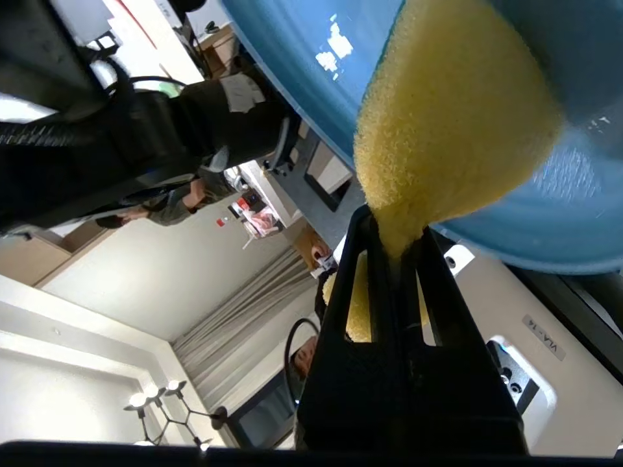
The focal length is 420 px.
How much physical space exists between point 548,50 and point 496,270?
243 millimetres

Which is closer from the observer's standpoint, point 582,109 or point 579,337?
point 582,109

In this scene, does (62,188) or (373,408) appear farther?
(62,188)

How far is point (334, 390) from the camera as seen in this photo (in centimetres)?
7.1

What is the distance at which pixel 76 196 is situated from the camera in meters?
0.311

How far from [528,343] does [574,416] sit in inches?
2.10

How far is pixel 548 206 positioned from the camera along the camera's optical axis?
0.140 meters

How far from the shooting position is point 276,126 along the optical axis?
40.7 centimetres

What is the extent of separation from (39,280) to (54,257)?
241mm

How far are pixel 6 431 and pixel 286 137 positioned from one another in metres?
3.066

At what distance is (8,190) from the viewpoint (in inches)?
11.56

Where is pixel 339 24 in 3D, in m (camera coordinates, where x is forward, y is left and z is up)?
(0.201, -0.014, 0.101)

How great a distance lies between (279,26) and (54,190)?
20.1 centimetres

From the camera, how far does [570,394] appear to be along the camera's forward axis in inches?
10.61

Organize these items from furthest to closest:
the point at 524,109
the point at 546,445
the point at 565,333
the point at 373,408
1. the point at 565,333
2. the point at 546,445
3. the point at 524,109
4. the point at 373,408

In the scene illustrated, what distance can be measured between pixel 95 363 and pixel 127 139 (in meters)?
3.749

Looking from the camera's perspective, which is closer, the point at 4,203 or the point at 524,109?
the point at 524,109

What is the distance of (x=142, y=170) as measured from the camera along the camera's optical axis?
12.99 inches

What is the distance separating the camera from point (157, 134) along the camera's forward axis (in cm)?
33.9

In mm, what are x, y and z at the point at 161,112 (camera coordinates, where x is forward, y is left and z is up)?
(347, 119, 97)

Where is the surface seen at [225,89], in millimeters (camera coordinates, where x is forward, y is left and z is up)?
(380, 75, 128)

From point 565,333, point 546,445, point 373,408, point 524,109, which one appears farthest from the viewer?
point 565,333

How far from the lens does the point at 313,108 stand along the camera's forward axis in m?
0.230
